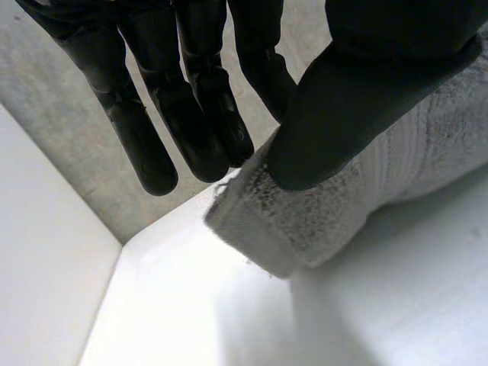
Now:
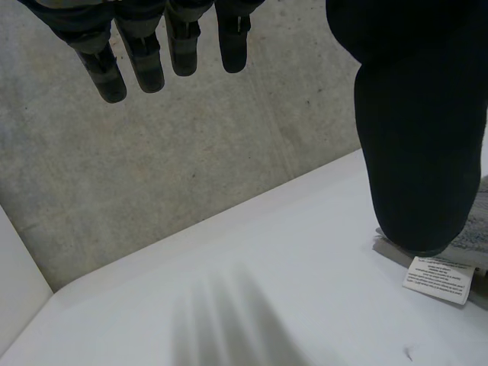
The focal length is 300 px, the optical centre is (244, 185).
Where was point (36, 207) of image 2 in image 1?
[92, 173]
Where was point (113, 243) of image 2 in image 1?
[165, 197]
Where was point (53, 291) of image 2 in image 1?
[122, 244]
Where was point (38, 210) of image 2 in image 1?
[93, 175]
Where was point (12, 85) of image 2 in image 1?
[45, 59]
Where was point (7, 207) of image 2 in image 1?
[67, 177]
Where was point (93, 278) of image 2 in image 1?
[154, 229]
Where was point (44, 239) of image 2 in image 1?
[104, 201]
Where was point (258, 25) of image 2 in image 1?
out of view
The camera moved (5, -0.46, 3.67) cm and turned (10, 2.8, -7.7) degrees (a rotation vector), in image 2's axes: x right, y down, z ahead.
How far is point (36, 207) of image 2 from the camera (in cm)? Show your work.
In image 1: (92, 173)
Lens distortion: small
With the camera's turn undone = (92, 173) rotated by (-10, -2.8, 7.7) degrees = (72, 204)
Parallax in x = 72 - 36 = 36 px
Pixels from centre = 72 - 244 = -172 px
Depth = (focal length * move right - pixels from centre * move ahead) / parallax = (300 * 5 - (-172) * 3.67) / 36 = (1500 - (-631.24)) / 36 = 2131.24 / 36 = 59.2 cm
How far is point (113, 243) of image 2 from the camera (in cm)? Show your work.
In image 1: (165, 197)
Lens distortion: small
With the camera's turn undone = (165, 197) rotated by (-10, -2.8, 7.7) degrees = (143, 239)
Parallax in x = 143 - 113 = 30 px
Pixels from centre = 143 - 244 = -101 px
Depth = (focal length * move right - pixels from centre * move ahead) / parallax = (300 * 5 - (-101) * 3.67) / 30 = (1500 - (-370.67)) / 30 = 1870.67 / 30 = 62.4 cm
